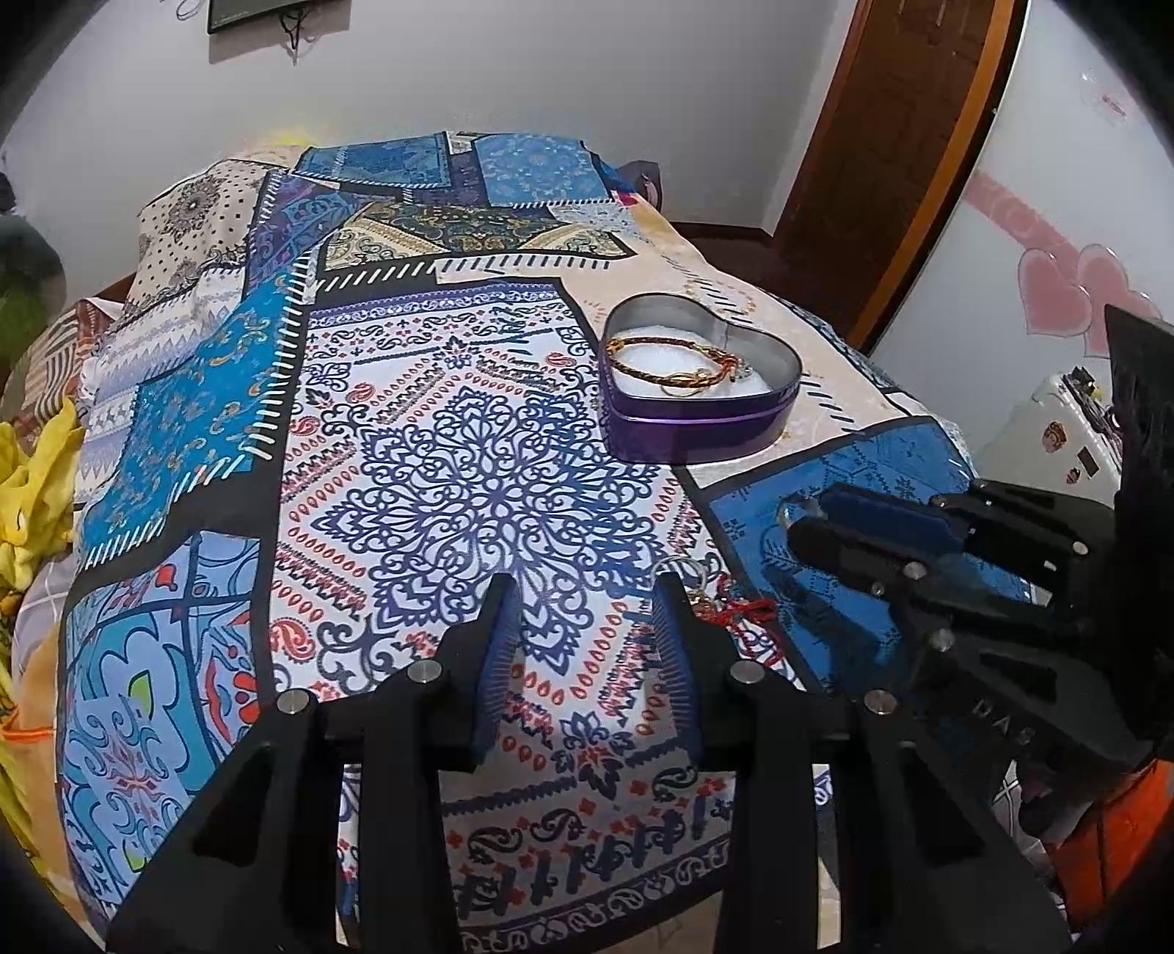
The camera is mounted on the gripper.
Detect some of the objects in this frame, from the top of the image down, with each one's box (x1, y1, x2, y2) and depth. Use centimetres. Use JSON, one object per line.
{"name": "purple heart-shaped tin", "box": [598, 294, 802, 465], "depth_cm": 18.3}
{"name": "red and gold bracelet", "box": [605, 336, 743, 393], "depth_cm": 20.3}

